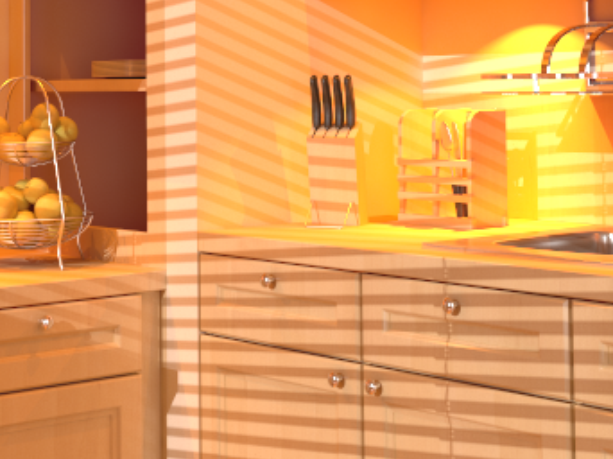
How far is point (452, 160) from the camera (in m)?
3.02
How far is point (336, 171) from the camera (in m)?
3.05
